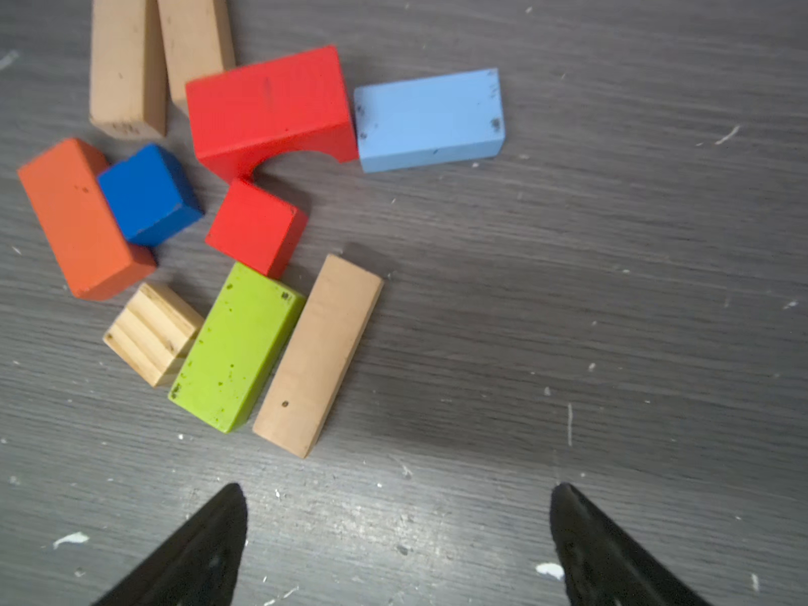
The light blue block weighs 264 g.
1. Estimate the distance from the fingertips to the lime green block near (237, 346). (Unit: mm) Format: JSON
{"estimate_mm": 86}
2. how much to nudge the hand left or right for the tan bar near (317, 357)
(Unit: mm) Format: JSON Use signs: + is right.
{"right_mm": -33}
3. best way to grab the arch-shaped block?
Grip across its narrow width.
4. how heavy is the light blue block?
The light blue block weighs 264 g.
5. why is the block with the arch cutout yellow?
It isn't yellow, the block with the arch cutout is red.
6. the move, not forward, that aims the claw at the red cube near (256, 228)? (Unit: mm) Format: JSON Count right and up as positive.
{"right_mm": -58, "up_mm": 51}
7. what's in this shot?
Painted and plain wooden blocks sit on a dark, scuffed wood-grain surface, with two dark gripper fingers at the bottom edge.
